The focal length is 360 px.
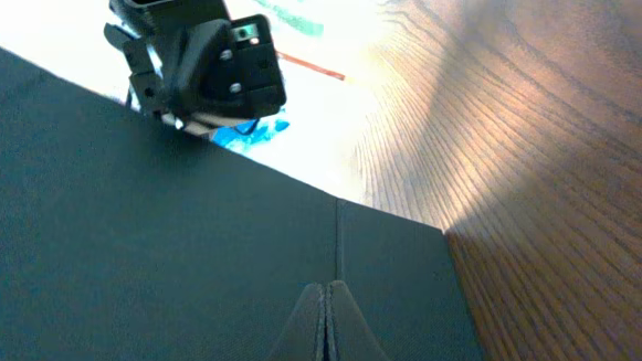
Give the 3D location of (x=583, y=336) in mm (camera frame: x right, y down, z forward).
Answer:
(102, 61, 138)

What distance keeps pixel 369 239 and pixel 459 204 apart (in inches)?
2.89

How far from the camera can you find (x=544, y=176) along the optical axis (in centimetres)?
18.1

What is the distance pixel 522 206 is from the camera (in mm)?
189

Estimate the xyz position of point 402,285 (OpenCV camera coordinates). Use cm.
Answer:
(4.6, 5.9, 20.2)

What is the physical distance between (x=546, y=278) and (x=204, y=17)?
0.832ft

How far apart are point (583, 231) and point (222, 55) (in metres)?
0.219

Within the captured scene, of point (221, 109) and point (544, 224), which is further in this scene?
point (221, 109)

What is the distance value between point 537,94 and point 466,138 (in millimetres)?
65

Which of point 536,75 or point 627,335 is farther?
point 536,75

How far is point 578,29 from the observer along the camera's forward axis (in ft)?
0.610

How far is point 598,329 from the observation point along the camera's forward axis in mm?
134

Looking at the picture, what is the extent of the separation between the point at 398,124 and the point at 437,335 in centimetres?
28.0

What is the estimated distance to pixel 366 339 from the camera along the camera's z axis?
63 mm

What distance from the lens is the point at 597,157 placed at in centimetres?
15.4

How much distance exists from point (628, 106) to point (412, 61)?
308mm

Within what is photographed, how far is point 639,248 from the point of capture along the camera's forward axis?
0.419 ft

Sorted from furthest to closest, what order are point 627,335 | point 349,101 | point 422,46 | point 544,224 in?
1. point 349,101
2. point 422,46
3. point 544,224
4. point 627,335

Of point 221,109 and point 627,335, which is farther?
point 221,109

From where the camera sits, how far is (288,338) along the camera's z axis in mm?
64

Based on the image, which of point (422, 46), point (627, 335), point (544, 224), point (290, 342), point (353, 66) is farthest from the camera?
point (353, 66)

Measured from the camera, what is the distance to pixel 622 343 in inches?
4.92

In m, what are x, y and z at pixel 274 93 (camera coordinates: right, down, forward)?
(-0.032, -0.061, 0.251)
